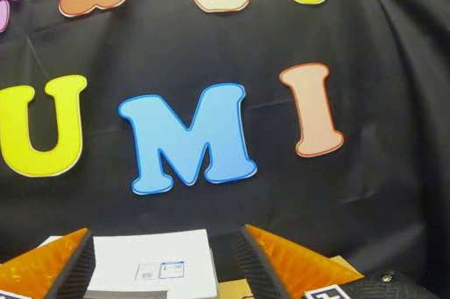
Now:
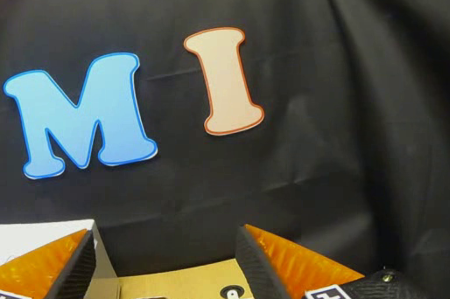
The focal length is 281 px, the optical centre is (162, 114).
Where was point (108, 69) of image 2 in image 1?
[218, 98]
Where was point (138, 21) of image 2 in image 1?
[240, 54]
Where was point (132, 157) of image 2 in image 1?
[235, 176]
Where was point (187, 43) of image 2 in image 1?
[283, 76]
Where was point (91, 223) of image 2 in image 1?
[202, 233]
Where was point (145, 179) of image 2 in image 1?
[244, 195]
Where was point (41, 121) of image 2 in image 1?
[154, 142]
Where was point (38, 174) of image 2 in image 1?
[146, 190]
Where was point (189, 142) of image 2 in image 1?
[283, 163]
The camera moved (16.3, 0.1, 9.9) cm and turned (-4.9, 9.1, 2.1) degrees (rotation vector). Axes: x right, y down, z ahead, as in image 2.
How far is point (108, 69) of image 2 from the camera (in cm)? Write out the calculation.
Match in image 1: (218, 98)
Lens distortion: too large to triangulate
Depth ≈ 68.3 cm
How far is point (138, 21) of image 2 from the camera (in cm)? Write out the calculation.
Match in image 1: (240, 54)
Lens distortion: too large to triangulate
Depth ≈ 69.1 cm
